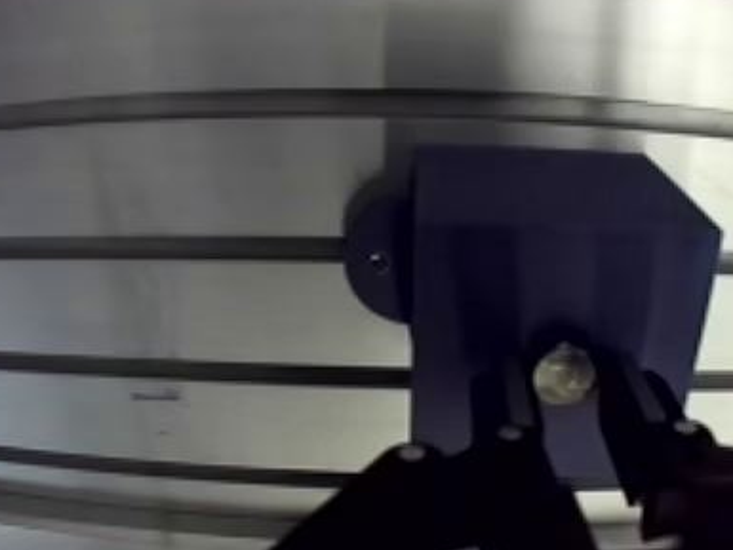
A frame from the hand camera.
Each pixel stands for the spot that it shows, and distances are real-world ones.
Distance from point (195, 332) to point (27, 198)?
~0.080 meters.
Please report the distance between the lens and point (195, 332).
~0.263 meters.
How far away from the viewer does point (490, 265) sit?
~0.167 meters.
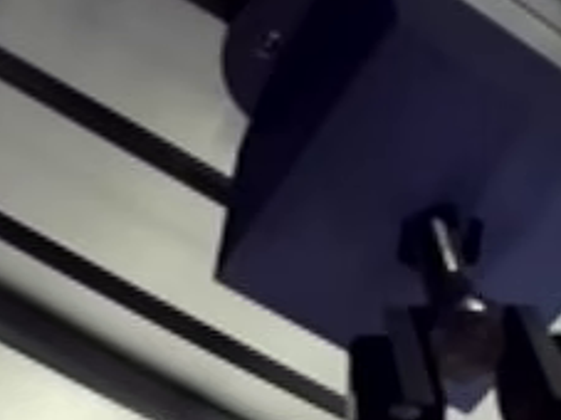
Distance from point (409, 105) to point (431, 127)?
~0.007 meters.
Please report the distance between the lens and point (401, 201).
~0.206 meters.
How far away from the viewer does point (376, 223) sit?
~0.209 meters.
